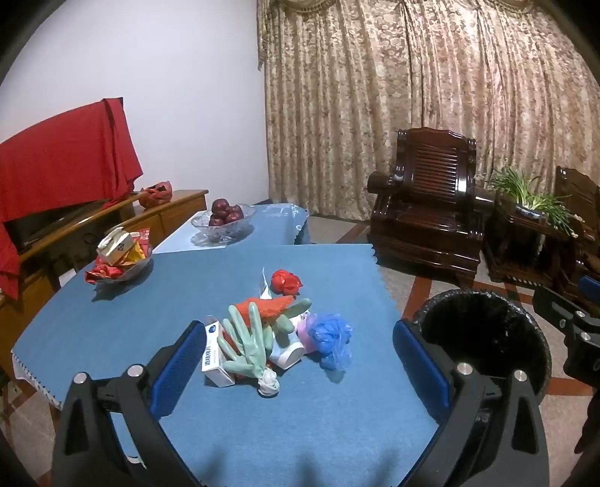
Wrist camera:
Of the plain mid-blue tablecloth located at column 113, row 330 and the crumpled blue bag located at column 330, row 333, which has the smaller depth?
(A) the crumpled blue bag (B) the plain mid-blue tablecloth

(A) the crumpled blue bag

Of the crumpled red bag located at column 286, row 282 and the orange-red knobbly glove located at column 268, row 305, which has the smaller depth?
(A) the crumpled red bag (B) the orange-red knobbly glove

(B) the orange-red knobbly glove

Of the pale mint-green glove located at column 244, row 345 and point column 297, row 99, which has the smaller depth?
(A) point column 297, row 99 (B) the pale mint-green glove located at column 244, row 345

(B) the pale mint-green glove located at column 244, row 345

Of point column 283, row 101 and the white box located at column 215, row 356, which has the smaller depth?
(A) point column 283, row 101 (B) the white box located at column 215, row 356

(B) the white box located at column 215, row 356

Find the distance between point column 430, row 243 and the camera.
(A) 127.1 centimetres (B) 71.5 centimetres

(A) 127.1 centimetres

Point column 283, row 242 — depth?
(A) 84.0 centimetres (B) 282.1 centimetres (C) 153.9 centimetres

(A) 84.0 centimetres

